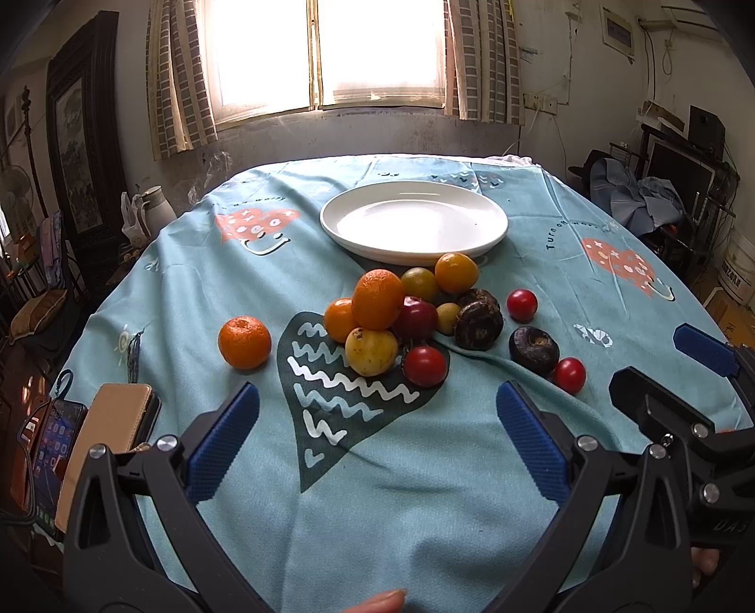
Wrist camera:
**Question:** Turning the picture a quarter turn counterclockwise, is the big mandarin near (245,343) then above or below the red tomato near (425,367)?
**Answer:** Below

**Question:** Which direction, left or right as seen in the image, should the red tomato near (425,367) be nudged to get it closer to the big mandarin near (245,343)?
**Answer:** Left

